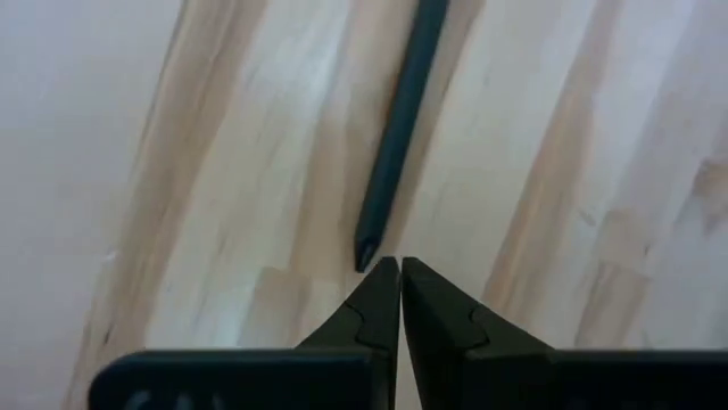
measured depth of the dark pen at (398,126)	12.1 centimetres
more distant: the point at (639,229) or the point at (437,363)	The point at (639,229)
camera depth of the point at (254,326)	12.1 centimetres
distance from camera to the point at (112,273)	10.4 centimetres
sensor-to-point at (67,116) distance	9.4 centimetres
viewer distance to the point at (76,166)	9.7 centimetres
the dark pen at (398,126) to the point at (112,273) straight line	9.6 centimetres
